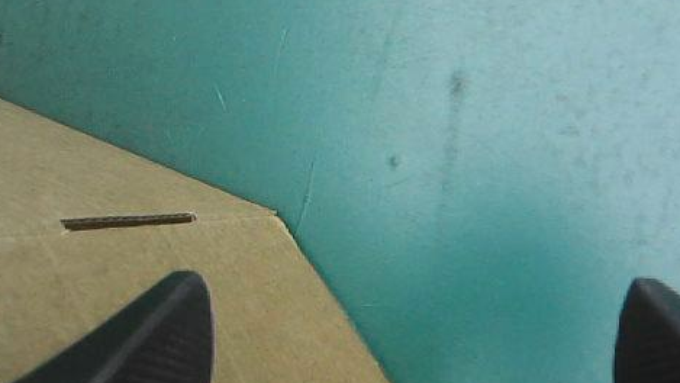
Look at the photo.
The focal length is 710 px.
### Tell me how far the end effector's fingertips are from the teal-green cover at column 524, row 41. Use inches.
6.6 inches

